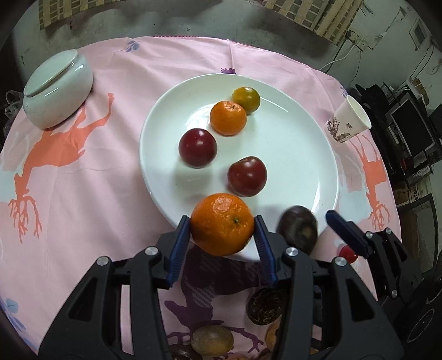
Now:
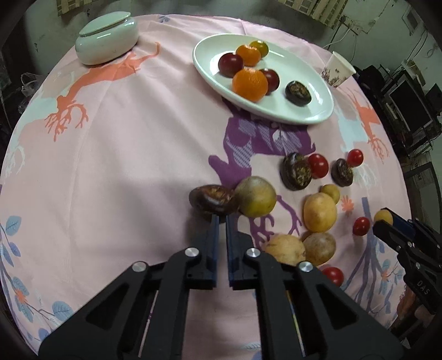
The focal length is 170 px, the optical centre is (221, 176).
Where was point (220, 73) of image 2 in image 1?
[182, 162]
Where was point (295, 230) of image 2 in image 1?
[255, 349]
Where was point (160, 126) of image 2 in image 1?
hidden
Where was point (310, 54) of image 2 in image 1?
[314, 89]
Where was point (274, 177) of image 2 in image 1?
[239, 313]
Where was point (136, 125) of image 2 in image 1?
[86, 253]
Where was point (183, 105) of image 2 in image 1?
[131, 229]
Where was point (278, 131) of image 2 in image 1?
hidden
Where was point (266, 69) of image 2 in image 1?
[247, 163]
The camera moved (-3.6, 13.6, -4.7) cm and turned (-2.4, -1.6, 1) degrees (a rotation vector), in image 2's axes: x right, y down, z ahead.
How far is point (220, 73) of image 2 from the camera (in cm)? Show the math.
In image 1: (182, 162)
Lens distortion: too large to triangulate
Depth by eye ≈ 23.2 cm
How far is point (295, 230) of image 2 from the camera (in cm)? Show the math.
In image 1: (255, 349)
Lens distortion: too large to triangulate
Depth by eye ≈ 17.1 cm
